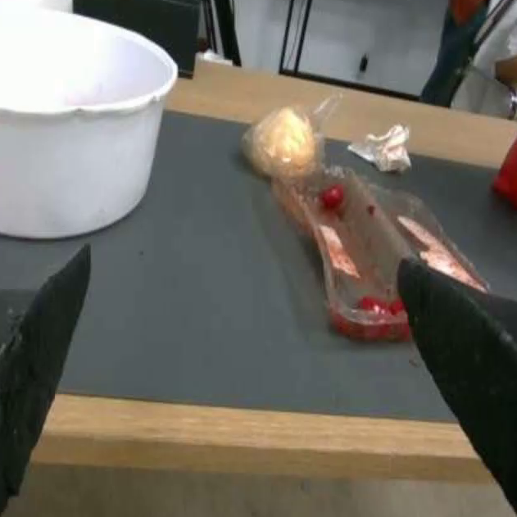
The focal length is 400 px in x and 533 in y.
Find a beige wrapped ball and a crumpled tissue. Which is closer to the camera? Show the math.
Beige wrapped ball: pixel (283, 139), depth ≈ 44.7 cm
Crumpled tissue: pixel (384, 147), depth ≈ 54.0 cm
Depths: 44.7 < 54.0
Closer to the camera: beige wrapped ball
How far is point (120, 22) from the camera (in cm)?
62.0
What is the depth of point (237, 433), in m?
0.241
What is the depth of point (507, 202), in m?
0.545
